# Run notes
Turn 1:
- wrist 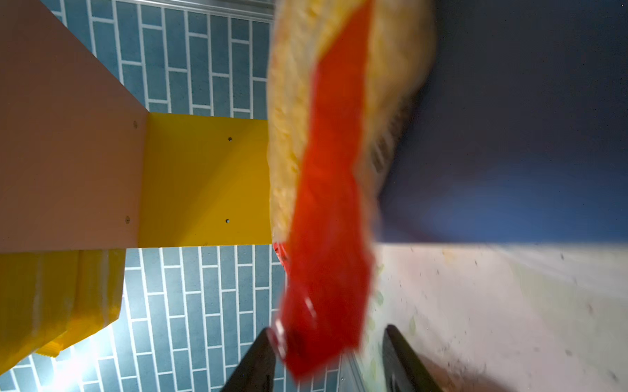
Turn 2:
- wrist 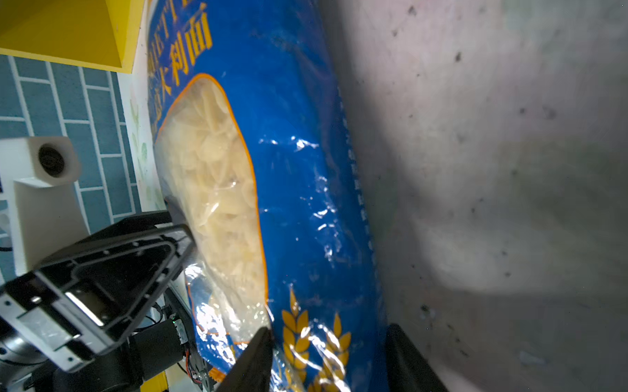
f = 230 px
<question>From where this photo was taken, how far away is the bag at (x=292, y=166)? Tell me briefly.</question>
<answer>From where the picture was taken, the bag at (x=292, y=166) is about 7.8 cm away.</answer>
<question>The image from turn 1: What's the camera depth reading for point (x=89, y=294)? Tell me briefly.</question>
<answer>The distance between the lens and point (x=89, y=294) is 27.8 cm.</answer>
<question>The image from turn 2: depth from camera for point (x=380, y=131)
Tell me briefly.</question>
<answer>Point (x=380, y=131) sits 9.4 cm from the camera.</answer>
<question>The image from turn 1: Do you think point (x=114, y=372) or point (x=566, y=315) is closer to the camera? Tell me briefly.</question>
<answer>Weighing point (x=114, y=372) against point (x=566, y=315) for camera distance, the nearer is point (x=566, y=315).</answer>
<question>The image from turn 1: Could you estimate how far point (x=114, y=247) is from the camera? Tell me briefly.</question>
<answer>Point (x=114, y=247) is at a depth of 31.0 cm.</answer>
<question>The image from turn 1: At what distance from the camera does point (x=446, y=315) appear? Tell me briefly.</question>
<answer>Measured from the camera, point (x=446, y=315) is 26.4 cm away.</answer>
